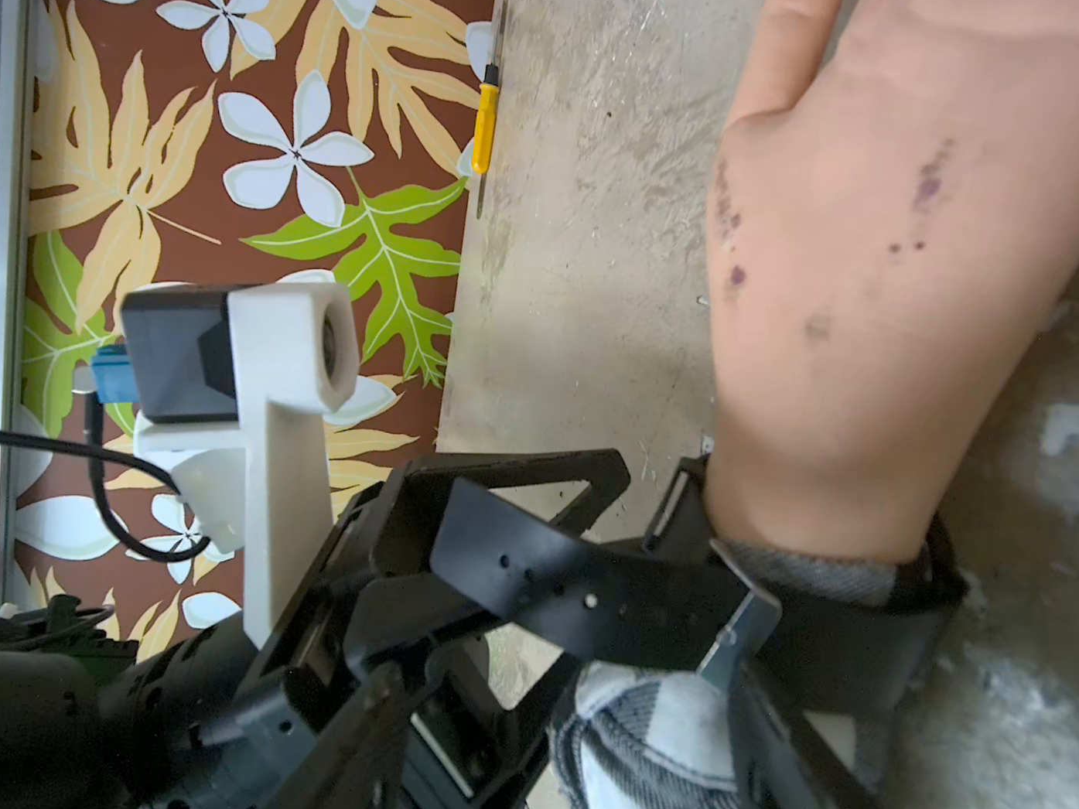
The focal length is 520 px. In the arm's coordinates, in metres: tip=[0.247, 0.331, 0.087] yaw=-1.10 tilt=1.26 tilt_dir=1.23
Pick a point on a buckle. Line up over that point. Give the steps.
Buckle: at (741, 631)
Going straight down, the gripper lands at: (650, 684)
Offset right in the image ≈ 0.018 m
Offset up in the image ≈ 0.011 m
Image right, in the arm's axes = (cos(yaw), sin(yaw)) = (cos(-1.10), sin(-1.10)) = (0.454, -0.891)
Image up, in the arm's axes = (-sin(yaw), cos(yaw)) = (0.891, 0.454)
Move = offset right × image right + offset up × image up = 0.018 × (0.454, -0.891) + 0.011 × (0.891, 0.454) = (0.018, -0.011) m
Goal = tip + move = (0.247, 0.331) + (0.018, -0.011) = (0.265, 0.320) m
Distance to move = √(0.018² + (-0.011)²) = 0.021 m
Lined up before moving (within 0.02 m)? 0.021 ≥ 0.02, so no
